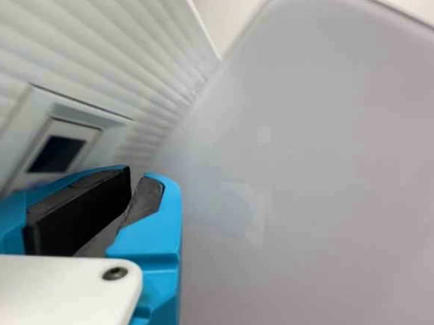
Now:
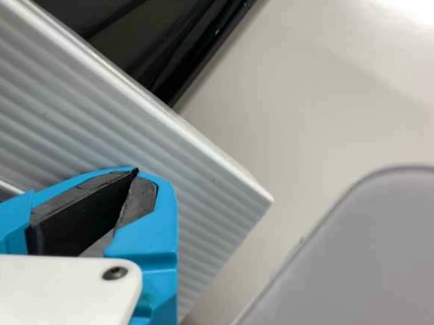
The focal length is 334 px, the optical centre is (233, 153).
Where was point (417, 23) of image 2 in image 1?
out of view
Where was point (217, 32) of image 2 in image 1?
out of view
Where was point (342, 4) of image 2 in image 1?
out of view
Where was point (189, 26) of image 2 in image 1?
out of view
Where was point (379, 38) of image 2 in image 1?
out of view
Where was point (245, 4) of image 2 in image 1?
out of view
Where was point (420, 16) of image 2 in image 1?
out of view
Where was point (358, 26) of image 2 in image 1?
out of view
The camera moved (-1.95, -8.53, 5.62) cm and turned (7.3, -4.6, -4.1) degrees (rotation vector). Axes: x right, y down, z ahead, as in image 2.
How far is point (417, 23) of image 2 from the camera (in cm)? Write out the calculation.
In image 1: out of view, so can't triangulate
Depth: about 77.0 cm
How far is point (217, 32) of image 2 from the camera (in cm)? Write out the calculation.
In image 1: out of view, so can't triangulate
Depth: about 89.3 cm
